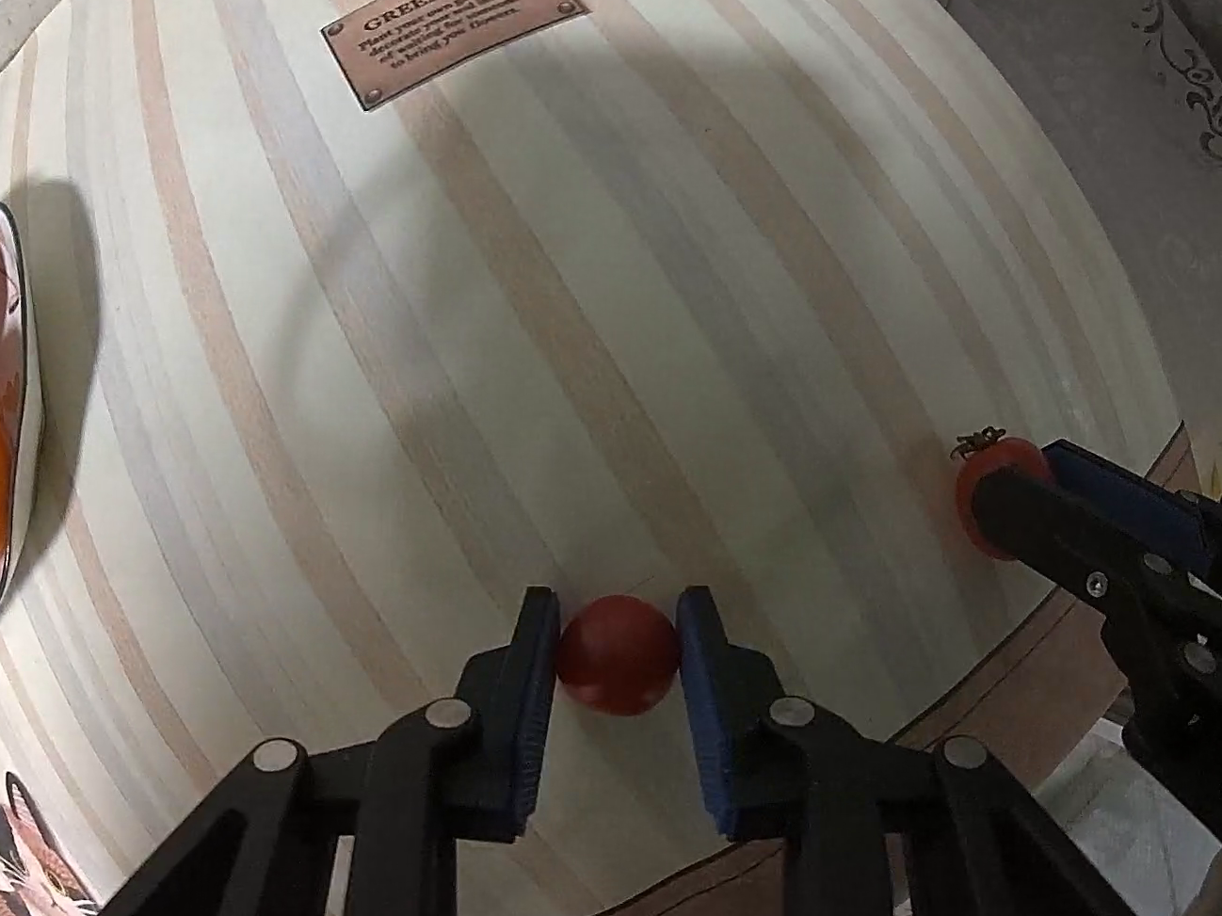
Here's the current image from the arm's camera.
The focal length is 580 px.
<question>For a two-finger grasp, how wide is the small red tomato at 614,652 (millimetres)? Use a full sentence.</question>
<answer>The span of the small red tomato at 614,652 from edge to edge is 25 mm.</answer>
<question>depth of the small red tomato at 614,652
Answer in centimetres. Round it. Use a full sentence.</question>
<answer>The small red tomato at 614,652 is at a depth of 11 cm.</answer>
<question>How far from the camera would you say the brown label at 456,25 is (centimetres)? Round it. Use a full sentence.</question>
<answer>The range from the camera to the brown label at 456,25 is 13 cm.</answer>
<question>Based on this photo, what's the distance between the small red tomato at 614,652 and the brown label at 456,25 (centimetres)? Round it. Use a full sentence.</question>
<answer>From the small red tomato at 614,652 to the brown label at 456,25 it is 17 cm.</answer>
